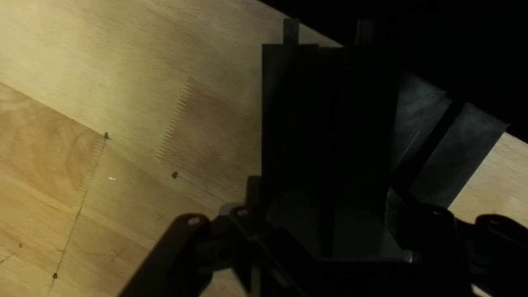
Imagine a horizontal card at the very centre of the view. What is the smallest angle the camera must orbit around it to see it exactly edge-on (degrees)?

76 deg

